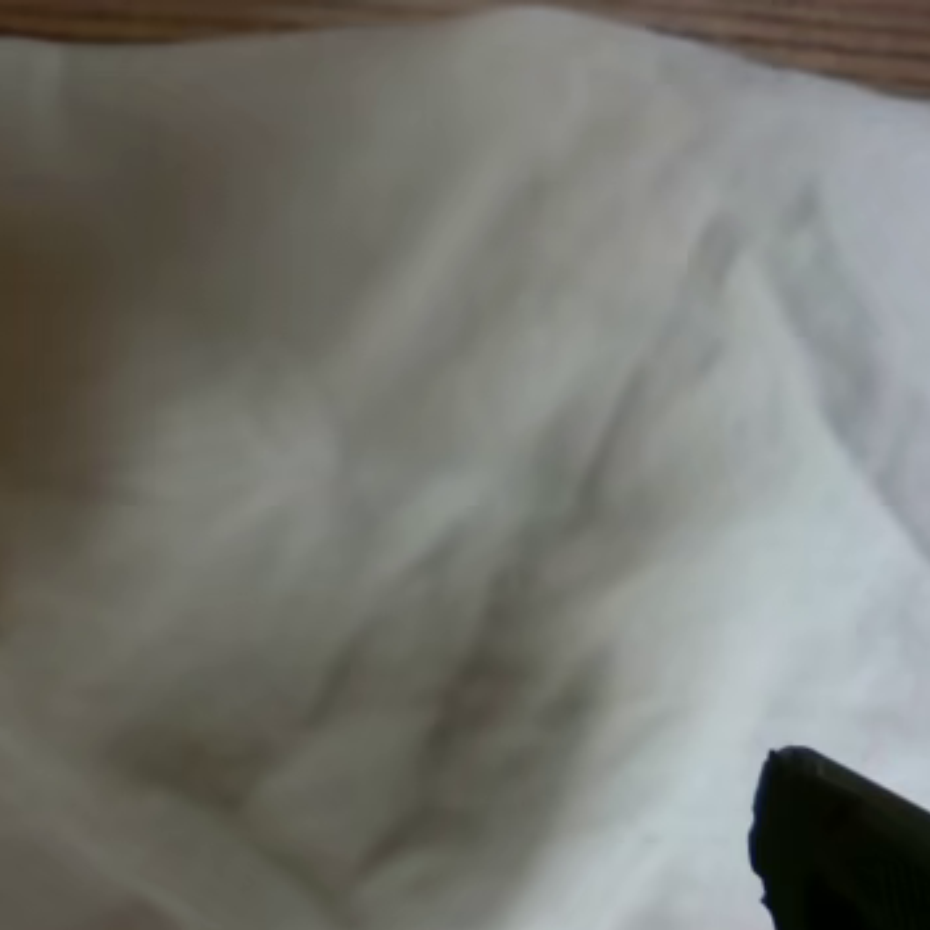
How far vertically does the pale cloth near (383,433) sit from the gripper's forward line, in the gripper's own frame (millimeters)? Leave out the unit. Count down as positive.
-16
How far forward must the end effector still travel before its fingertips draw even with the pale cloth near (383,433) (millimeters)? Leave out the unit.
61
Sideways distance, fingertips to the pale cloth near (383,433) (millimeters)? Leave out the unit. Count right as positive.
6
